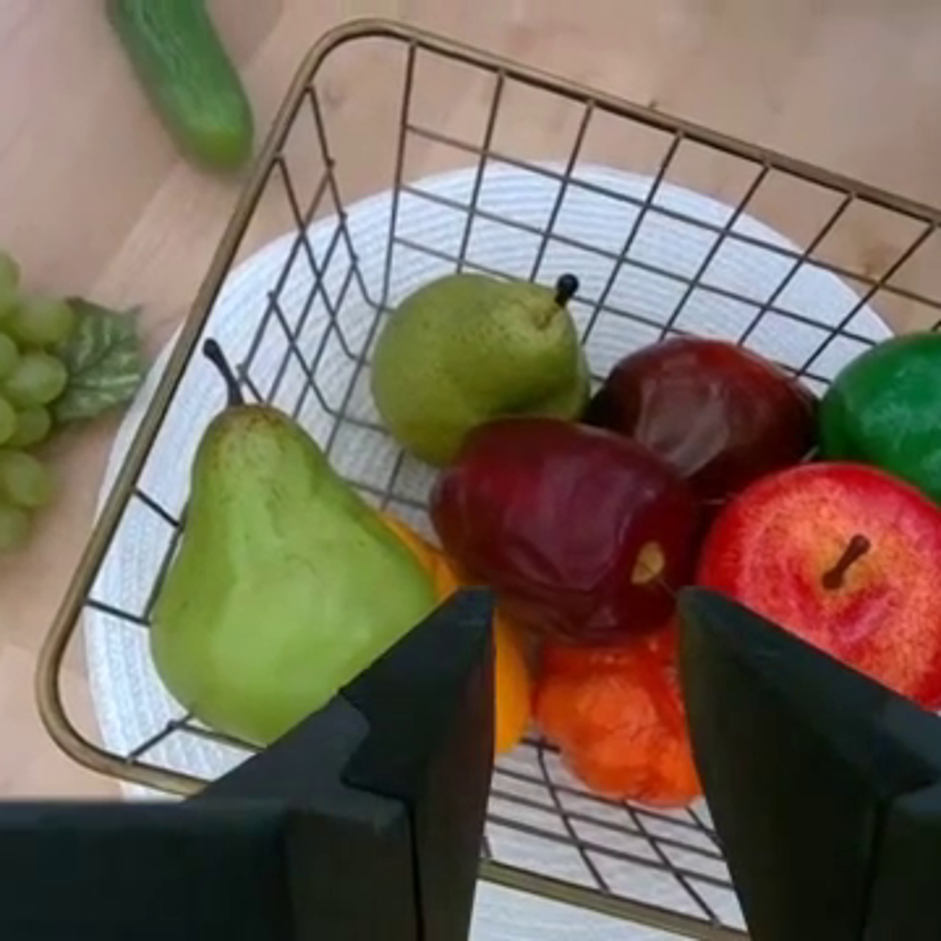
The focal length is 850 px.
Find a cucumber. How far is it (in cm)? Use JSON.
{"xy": [186, 53], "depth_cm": 34.2}
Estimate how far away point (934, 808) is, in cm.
5.4
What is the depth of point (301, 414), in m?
0.340
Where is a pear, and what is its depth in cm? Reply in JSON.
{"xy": [477, 348], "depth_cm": 27.3}
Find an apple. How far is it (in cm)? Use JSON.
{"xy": [837, 550], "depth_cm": 22.4}
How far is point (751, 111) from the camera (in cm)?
41.8
